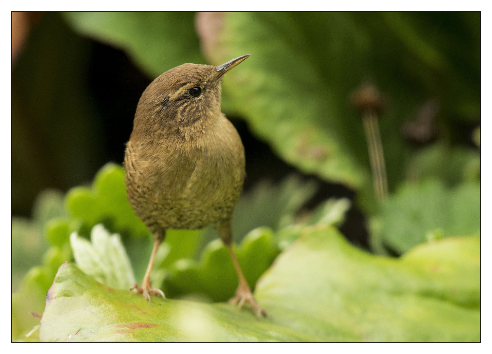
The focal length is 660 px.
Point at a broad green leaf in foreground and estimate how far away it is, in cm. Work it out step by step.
Pixel: (296, 299)
Edge pixels: (42, 320), (479, 287)
Size in pixels = √((479 - 42)² + (320 - 287)²) = 438 px
Real size ≈ 14.0 cm
Depth = focal length × real size / size in pixels = 660 × 14.0 / 438 = 21.1 cm
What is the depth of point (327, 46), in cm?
28.8
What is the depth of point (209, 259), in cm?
21.0
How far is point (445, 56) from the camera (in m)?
0.300
